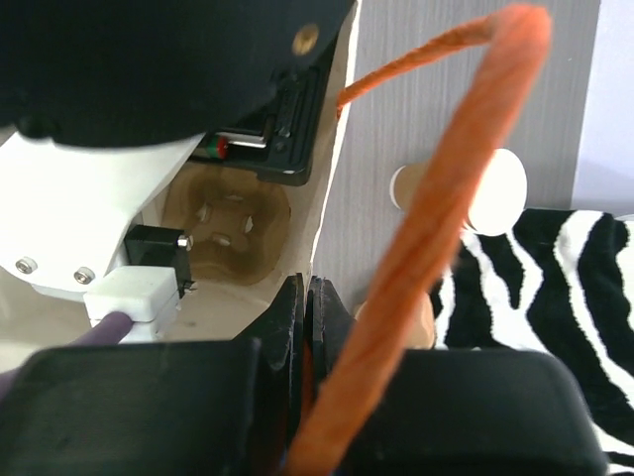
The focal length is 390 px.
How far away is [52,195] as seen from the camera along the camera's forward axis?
4.49 inches

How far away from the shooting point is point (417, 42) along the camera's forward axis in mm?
489

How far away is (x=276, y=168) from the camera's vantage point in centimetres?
14.6

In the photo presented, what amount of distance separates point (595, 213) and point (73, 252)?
0.536m

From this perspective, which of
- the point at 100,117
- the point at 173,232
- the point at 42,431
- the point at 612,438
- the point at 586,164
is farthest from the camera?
the point at 586,164

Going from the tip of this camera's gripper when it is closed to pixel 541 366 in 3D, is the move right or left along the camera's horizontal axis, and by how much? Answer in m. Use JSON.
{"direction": "right", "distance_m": 0.022}

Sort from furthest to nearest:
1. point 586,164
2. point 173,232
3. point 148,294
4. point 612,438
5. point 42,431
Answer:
point 586,164
point 612,438
point 173,232
point 148,294
point 42,431

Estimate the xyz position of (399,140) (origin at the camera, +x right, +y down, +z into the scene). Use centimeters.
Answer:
(10.5, -12.6, 50.2)

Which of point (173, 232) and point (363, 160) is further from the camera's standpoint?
point (363, 160)

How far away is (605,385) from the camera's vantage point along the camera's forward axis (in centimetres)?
46.1

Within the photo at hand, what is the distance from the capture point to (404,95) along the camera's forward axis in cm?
49.4

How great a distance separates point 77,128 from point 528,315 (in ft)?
1.743

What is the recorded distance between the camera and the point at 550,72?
1.997 feet

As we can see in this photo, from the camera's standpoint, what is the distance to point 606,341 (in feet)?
1.483

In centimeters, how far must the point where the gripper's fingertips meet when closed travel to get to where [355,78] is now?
36.8

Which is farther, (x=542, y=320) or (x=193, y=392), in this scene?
(x=542, y=320)

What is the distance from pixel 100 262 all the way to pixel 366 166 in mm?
403

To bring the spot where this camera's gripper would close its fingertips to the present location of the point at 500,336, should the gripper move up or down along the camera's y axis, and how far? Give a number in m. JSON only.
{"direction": "down", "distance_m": 0.109}

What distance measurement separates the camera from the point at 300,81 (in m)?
0.152

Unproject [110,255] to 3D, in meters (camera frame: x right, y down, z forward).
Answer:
(-0.062, 0.005, 0.116)

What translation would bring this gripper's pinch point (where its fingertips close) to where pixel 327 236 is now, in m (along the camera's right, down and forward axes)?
(0.014, -0.019, 0.330)

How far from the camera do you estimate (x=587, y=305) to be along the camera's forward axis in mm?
459

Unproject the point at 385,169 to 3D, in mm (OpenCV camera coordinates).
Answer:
(87, -88, 501)

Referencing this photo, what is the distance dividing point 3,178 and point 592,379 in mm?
582

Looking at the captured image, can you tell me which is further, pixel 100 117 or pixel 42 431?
pixel 100 117

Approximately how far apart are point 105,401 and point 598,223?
558 mm

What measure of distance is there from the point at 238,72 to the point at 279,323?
58mm
